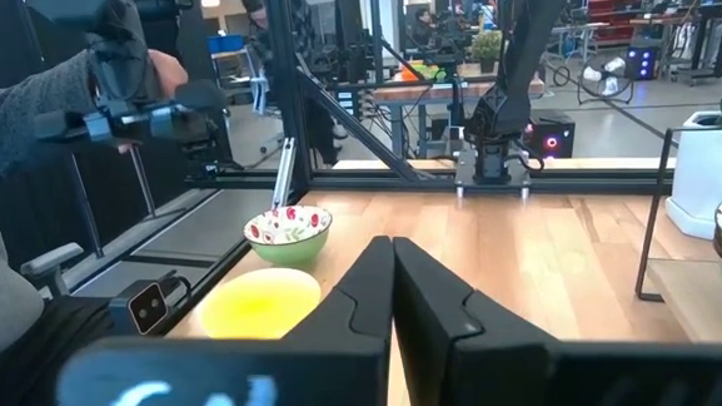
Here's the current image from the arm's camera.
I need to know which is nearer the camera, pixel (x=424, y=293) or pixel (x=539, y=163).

Pixel (x=424, y=293) is in front.

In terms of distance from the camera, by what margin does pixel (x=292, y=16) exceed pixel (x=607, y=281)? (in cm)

Depth difference is 29.7 centimetres.

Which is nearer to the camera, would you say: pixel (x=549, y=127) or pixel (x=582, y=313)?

pixel (x=582, y=313)

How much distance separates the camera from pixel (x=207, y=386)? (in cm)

Its depth is about 3.6 centimetres.

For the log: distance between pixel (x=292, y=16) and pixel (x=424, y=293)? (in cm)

Close to 81.1 centimetres.

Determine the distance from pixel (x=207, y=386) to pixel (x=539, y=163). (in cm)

Best guess: 86.0 centimetres.

